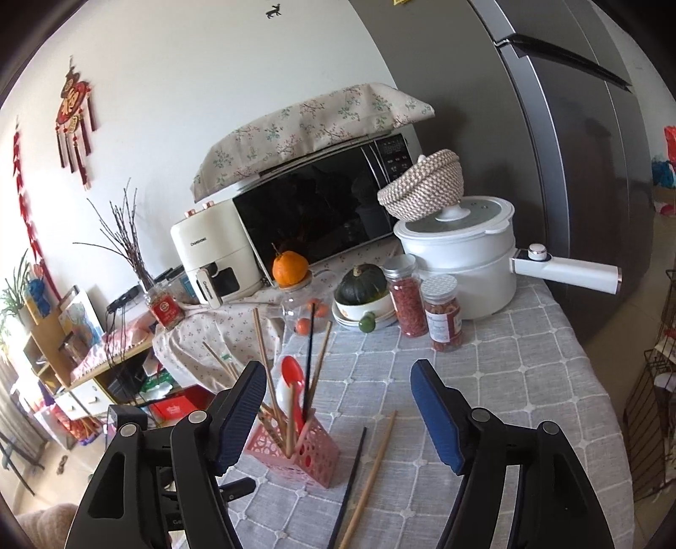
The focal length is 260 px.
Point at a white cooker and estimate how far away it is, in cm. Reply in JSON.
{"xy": [465, 241], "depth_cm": 34.8}
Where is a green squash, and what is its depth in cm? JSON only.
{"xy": [362, 284], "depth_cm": 51.4}
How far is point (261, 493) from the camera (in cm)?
28.3
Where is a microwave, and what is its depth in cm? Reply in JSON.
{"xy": [315, 205], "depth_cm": 58.9}
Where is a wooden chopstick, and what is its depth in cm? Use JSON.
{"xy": [372, 475], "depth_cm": 26.5}
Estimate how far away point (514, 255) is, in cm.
36.9
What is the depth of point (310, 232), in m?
0.618
